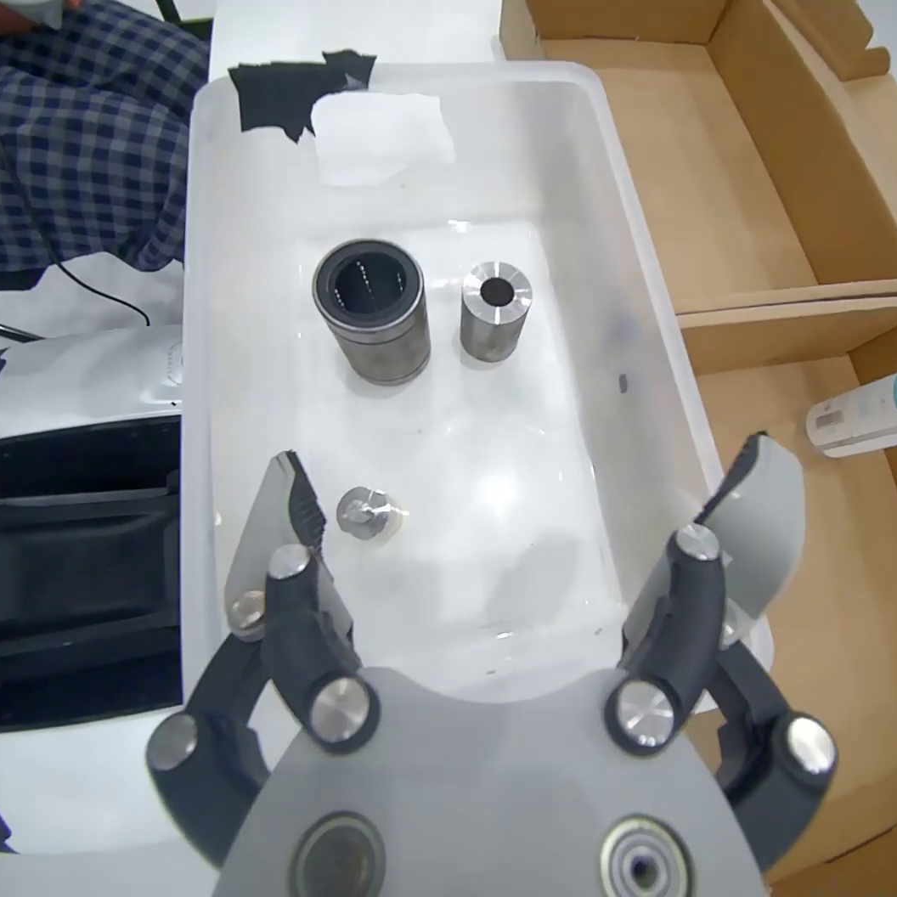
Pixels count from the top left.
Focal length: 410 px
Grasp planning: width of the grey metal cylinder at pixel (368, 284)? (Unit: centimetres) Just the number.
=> 4.7
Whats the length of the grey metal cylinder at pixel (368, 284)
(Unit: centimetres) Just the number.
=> 8.1
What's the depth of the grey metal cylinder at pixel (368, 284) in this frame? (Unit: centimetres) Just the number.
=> 21.6
